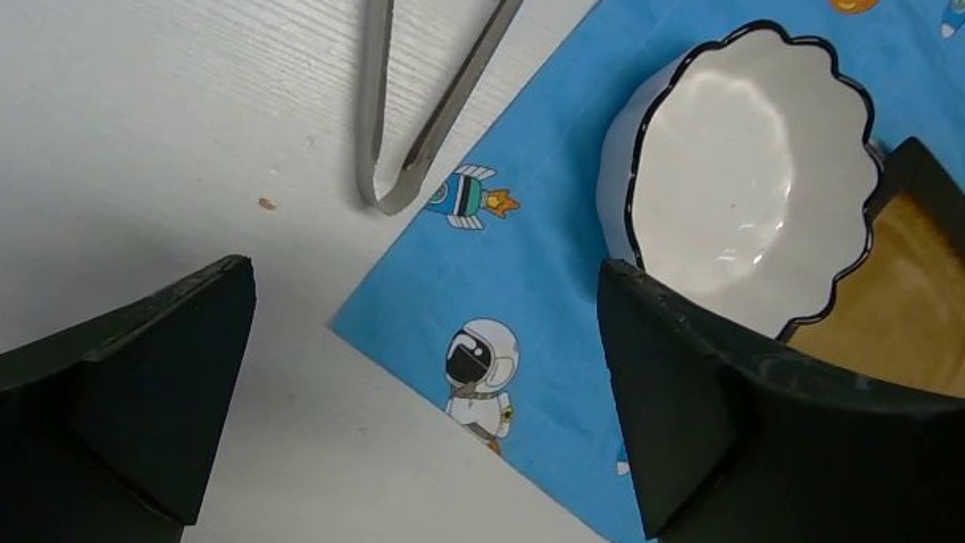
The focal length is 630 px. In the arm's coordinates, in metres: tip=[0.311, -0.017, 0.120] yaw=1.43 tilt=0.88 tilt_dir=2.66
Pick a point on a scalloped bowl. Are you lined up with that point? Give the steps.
Scalloped bowl: at (740, 170)
Going straight down, the gripper lands at: (334, 224)
Gap right in the picture ≈ 0.197 m
Gap up in the picture ≈ 0.019 m
Picture right, in the arm's axes = (cos(yaw), sin(yaw)) = (cos(1.43), sin(1.43)) = (0.140, 0.990)
Picture up, in the arm's axes = (-sin(yaw), cos(yaw)) = (-0.990, 0.140)
Move = gap right · picture right + gap up · picture up = 0.197 · (0.140, 0.990) + 0.019 · (-0.990, 0.140) = (0.009, 0.198) m
Goal = tip + move = (0.311, -0.017) + (0.009, 0.198) = (0.320, 0.181) m
Distance to move = √(0.009² + 0.198²) = 0.198 m
Lined up (within 0.02 m)? 0.198 ≥ 0.02, so no
